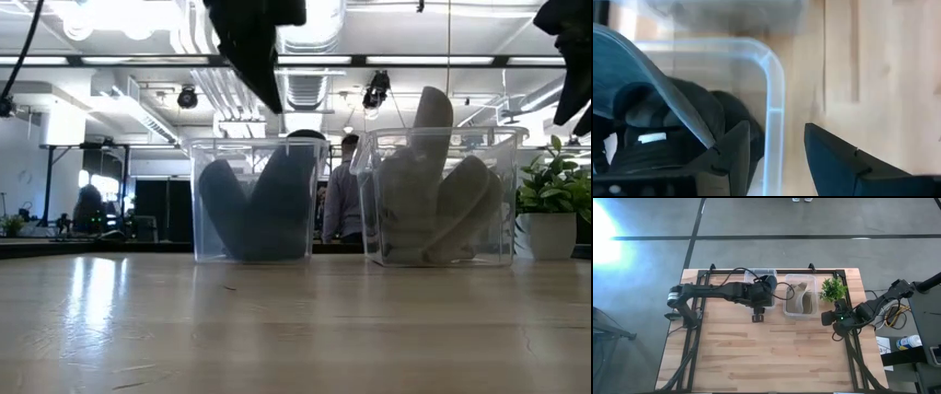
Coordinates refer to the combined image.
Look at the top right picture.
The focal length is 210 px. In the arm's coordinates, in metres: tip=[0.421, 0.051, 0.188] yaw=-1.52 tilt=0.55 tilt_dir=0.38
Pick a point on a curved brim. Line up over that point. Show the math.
Curved brim: pixel (619, 61)
Where the gripper would land: (794, 130)
Offset right in the picture ≈ -0.139 m
Offset up in the picture ≈ 0.058 m
Picture right, in the arm's axes = (cos(yaw), sin(yaw)) = (cos(-1.52), sin(-1.52)) = (0.051, -0.999)
Picture up, in the arm's axes = (-sin(yaw), cos(yaw)) = (0.999, 0.051)
Move = offset right × picture right + offset up × picture up = -0.139 × (0.051, -0.999) + 0.058 × (0.999, 0.051) = (0.051, 0.142) m
Target = tip + move = (0.421, 0.051) + (0.051, 0.142) = (0.472, 0.193) m
Length of the move = √(0.051² + 0.142²) = 0.151 m
Lined up to begin with (within 0.02 m)? 0.151 ≥ 0.02, so no
